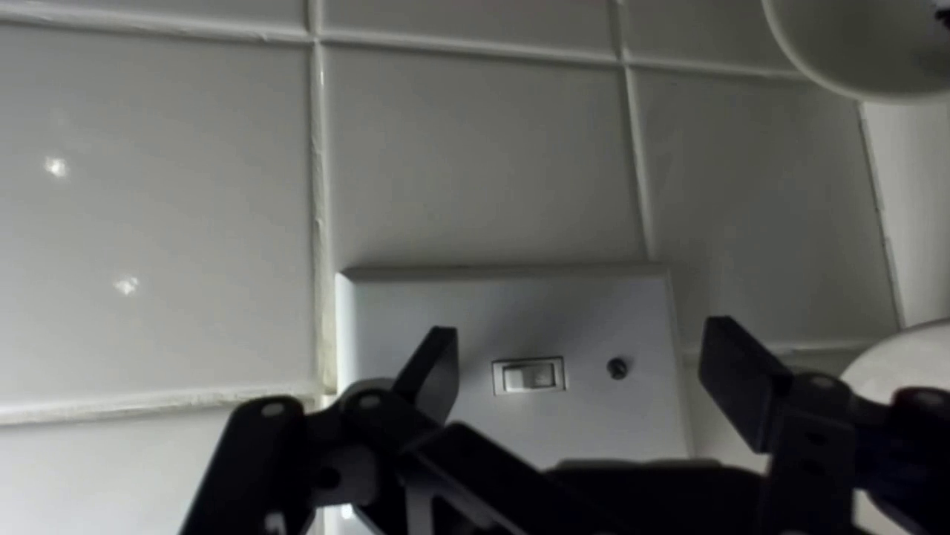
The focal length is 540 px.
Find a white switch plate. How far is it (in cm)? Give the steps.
Location: (588, 316)
Opposite edges: (338, 370), (680, 366)
Size in the image = sqrt((680 - 338)^2 + (370 - 366)^2) = 342 px
Real size: about 11.4 cm
Distance from the camera = focal length * real size / size in the image = 540 * 11.4 / 342 = 18.0 cm
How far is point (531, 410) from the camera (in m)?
0.168
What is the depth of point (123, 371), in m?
0.145
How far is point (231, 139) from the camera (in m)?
0.162
